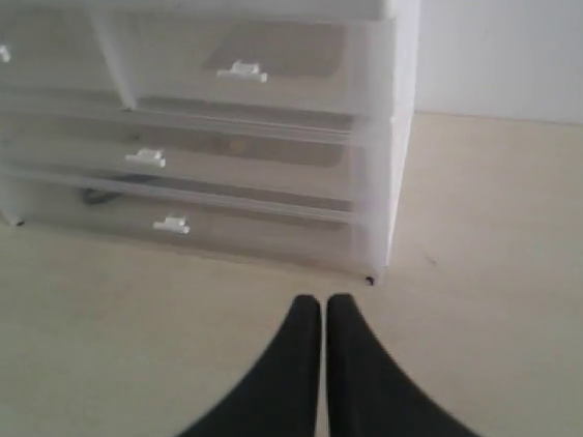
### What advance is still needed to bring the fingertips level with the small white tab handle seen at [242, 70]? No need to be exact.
22 centimetres

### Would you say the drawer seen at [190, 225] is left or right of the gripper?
Left

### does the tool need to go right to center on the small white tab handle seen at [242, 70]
No

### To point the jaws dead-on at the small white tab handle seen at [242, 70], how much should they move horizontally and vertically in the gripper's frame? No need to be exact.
Left by 5 centimetres and up by 3 centimetres

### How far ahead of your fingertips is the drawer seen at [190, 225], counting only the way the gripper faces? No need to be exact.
30 centimetres

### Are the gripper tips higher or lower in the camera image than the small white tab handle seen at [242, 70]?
Lower

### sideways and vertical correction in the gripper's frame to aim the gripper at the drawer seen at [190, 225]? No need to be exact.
Left by 12 centimetres and down by 11 centimetres

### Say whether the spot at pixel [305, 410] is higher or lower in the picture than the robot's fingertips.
Lower

